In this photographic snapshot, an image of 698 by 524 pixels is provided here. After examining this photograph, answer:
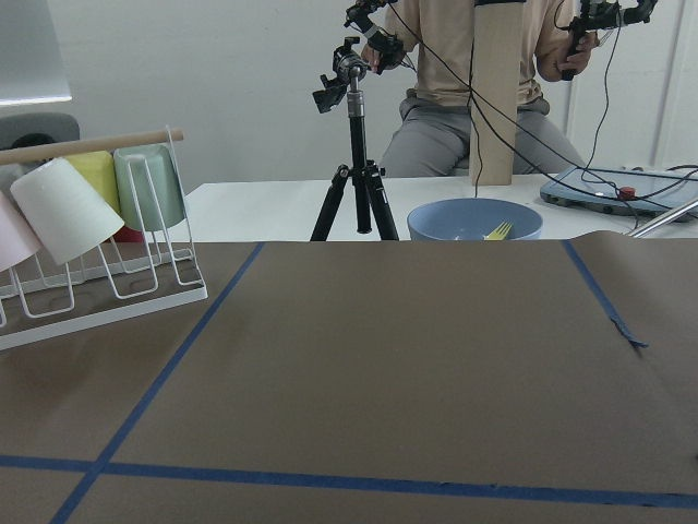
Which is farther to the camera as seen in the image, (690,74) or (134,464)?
(690,74)

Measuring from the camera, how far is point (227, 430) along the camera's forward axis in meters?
0.37

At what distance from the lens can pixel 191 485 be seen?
33.0cm

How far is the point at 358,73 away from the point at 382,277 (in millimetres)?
282

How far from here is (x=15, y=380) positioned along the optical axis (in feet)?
1.47

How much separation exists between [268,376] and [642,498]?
27.9cm

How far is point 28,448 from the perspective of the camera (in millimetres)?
369

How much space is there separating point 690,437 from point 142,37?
2.61 m

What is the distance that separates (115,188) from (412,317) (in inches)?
13.53

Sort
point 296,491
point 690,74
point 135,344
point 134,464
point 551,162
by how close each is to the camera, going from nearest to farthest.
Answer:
point 296,491 < point 134,464 < point 135,344 < point 551,162 < point 690,74

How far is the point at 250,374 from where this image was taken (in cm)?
43.4

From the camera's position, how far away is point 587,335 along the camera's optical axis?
1.491 ft

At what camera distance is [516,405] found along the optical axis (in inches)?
14.90

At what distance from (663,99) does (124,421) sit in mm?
2625

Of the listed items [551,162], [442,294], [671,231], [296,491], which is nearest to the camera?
[296,491]

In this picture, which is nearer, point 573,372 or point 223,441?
point 223,441

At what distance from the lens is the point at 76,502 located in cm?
32.3

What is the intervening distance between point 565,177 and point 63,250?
100.4 cm

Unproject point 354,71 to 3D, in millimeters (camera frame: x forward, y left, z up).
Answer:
(666, -7, 254)

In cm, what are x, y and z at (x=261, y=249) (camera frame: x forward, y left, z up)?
(68.1, 11.9, 2.1)

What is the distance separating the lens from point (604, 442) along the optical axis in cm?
34.0

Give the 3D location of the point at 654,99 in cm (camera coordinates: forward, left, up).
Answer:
(229.1, -138.5, 74.8)
